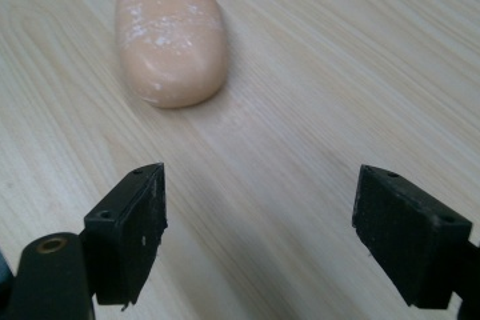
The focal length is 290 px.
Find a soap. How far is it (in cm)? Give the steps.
Location: (171, 50)
Edge pixels: (119, 54), (228, 54)
Size in the image = 228 - 119 = 109 px
Physical size ≈ 5.6 cm
Distance = focal length × physical size / size in the image = 290 × 5.6 / 109 = 14.9 cm
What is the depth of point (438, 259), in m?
0.07
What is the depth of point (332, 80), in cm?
16.5
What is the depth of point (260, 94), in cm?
16.2
